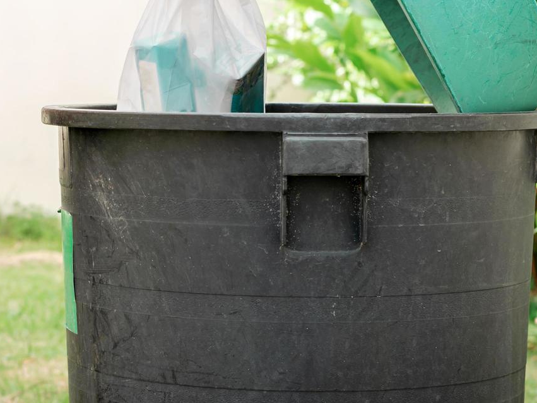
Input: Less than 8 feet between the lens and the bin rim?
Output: Yes
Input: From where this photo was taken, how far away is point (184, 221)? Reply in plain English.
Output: Relative to the camera, point (184, 221) sits at a depth of 4.8 feet.
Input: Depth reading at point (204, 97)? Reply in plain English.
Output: The distance between the lens and point (204, 97) is 5.2 feet.
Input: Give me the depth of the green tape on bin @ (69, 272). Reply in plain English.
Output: Seen from the camera, the green tape on bin @ (69, 272) lies at a depth of 5.3 feet.
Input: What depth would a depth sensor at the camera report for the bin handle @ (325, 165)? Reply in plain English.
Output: The estimated depth of the bin handle @ (325, 165) from the camera is 4.6 feet.
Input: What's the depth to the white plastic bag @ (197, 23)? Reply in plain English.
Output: In this image, the depth of the white plastic bag @ (197, 23) is roughly 5.3 feet.
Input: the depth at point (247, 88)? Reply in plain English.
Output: The distance from the camera to point (247, 88) comes out to 5.2 feet.
